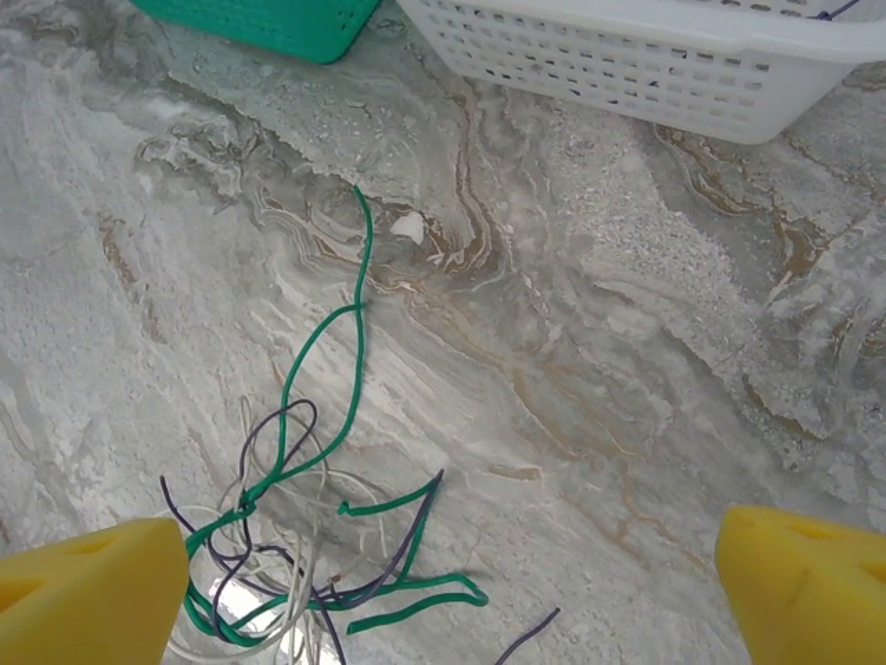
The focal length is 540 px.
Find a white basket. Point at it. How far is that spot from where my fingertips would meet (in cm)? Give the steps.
Where the fingertips would meet: at (451, 538), depth ~ 9.3 cm
White basket: at (623, 63), depth ~ 24.1 cm
Forward = object depth - fingertip depth = 24.1 - 9.3 = 14.8 cm
Right of the fingertips ~ 7.9 cm
Down from the fingertips ~ -15.7 cm
Distance = sqrt(forward**2 + right**2 + down**2) = sqrt(14.8**2 + 7.9**2 + (-15.7)**2) = 23.0 cm
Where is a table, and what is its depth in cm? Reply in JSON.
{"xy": [623, 348], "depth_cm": 26.0}
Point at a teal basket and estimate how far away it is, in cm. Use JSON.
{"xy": [278, 21], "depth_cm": 32.0}
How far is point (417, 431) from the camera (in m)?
0.270
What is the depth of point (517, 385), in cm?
26.6
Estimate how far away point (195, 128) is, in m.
0.377
